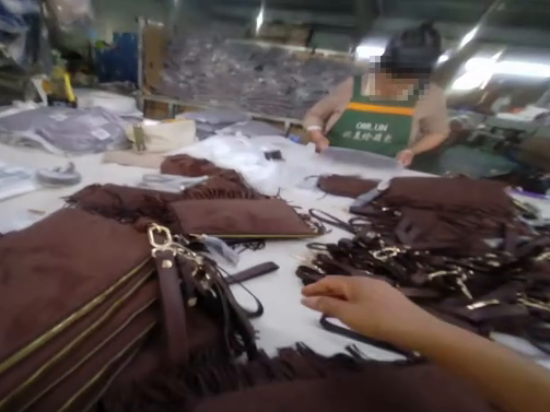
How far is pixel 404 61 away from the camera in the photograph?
1415 millimetres

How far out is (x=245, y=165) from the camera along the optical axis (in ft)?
3.255

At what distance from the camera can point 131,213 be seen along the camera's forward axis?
68.3cm

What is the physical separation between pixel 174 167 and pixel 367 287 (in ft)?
2.537

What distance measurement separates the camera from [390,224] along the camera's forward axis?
880 millimetres

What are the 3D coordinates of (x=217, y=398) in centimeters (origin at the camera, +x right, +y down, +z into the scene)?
(-5.4, 24.5, 29.6)

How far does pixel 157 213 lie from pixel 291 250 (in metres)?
0.295

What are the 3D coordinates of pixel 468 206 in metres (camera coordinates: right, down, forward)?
(0.499, 0.010, 0.991)

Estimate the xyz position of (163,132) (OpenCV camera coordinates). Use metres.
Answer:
(-0.402, -0.343, 1.229)

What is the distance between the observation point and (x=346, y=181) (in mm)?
1213

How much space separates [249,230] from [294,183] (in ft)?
1.652

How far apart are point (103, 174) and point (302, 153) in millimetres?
662

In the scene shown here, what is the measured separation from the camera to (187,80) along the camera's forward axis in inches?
93.74

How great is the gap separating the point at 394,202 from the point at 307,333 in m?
0.622

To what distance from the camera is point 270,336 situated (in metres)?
0.451

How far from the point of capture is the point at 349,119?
1.618 m

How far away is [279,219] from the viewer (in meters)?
0.730
